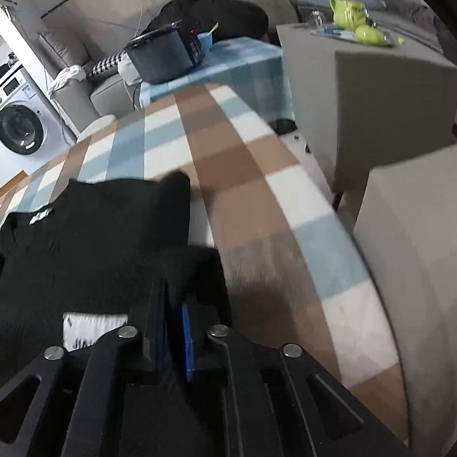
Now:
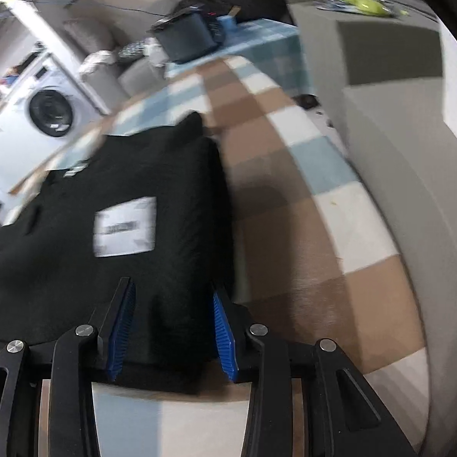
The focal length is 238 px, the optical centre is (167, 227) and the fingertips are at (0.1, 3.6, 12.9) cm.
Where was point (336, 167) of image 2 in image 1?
[348, 263]
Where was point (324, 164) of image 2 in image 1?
[334, 258]
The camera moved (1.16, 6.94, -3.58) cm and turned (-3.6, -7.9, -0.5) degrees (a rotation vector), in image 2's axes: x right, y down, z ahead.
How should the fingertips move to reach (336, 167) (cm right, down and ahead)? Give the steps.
Same point in image 1: (348, 263)
Lens distortion: too large to triangulate
Estimated depth ≈ 15.8 cm
Right of the camera ≈ 14.3 cm
Down from the camera ≈ -5.1 cm
From the fingertips = (right, down, depth) - fingertips = (14.3, -5.1, 15.8) - (0.1, 3.6, 12.9) = (14.2, -8.7, 2.9) cm
Would closing now pinch that exact spot? no
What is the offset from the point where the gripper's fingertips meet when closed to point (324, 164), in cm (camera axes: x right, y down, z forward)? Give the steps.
Same point in image 1: (334, 258)
Lens distortion: too large to triangulate
Estimated depth ≈ 16.7 cm
Right of the camera ≈ 13.5 cm
Down from the camera ≈ -5.5 cm
From the fingertips = (right, down, depth) - fingertips = (13.5, -5.5, 16.7) - (0.1, 3.6, 12.9) = (13.4, -9.1, 3.8) cm
Would closing now pinch that exact spot? no
